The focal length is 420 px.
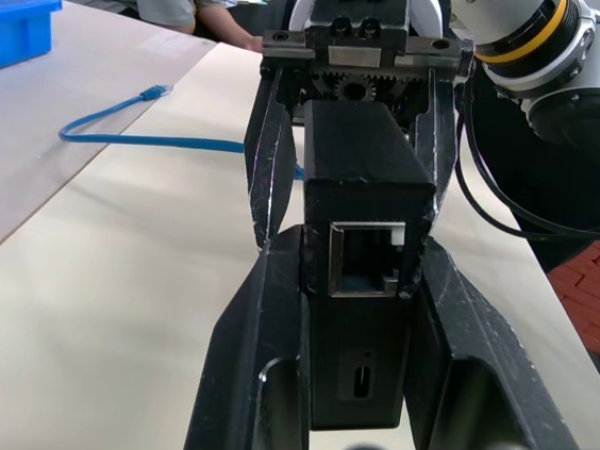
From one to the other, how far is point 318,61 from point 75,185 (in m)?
0.24

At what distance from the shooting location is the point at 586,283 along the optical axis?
1.12m

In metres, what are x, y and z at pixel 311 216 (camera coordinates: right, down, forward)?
(0.002, -0.001, 0.069)

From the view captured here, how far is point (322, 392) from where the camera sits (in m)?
0.08

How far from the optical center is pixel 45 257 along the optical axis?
0.25 m

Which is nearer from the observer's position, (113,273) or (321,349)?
(321,349)

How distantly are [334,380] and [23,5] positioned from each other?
505 mm

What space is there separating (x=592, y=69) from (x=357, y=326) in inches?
10.37

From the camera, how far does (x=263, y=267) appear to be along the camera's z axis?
0.256ft

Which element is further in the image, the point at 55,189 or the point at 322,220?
the point at 55,189

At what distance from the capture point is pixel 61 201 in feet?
0.96

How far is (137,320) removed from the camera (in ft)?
0.76

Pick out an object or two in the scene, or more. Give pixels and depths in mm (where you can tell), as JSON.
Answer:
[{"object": "cable", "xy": [150, 140]}, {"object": "box", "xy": [364, 313], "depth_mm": 73}]

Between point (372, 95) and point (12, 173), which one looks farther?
point (12, 173)

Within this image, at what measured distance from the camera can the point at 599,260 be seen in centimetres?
107.7

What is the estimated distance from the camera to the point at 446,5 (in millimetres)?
197

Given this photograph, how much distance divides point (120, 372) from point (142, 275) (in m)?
0.07

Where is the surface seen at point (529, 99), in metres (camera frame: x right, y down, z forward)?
(0.149, -0.082, 0.266)
